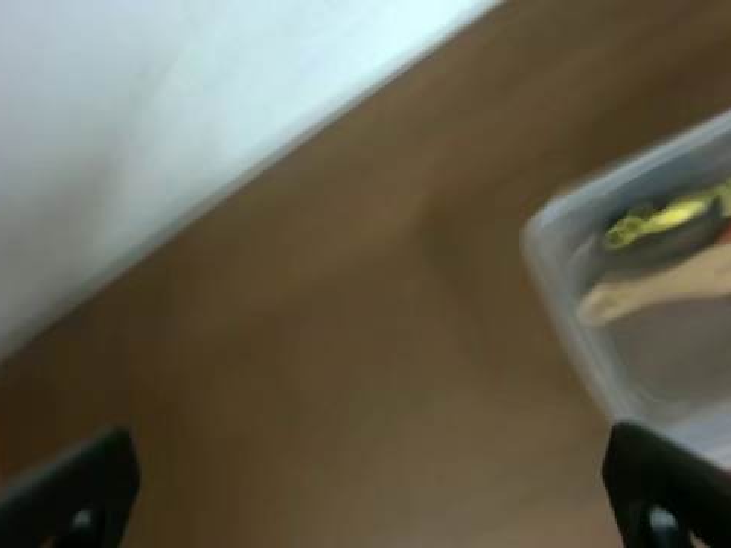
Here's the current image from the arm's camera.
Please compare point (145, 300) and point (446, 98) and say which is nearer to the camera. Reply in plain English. That would be point (446, 98).
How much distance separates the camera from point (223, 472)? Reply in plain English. Depth: 509 millimeters.
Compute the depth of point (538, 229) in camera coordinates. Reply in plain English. Roughly 422 millimeters.
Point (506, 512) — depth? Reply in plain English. 403 millimeters, roughly.
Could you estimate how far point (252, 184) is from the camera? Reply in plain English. 542 millimeters from the camera.
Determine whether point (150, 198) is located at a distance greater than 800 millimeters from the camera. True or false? False.
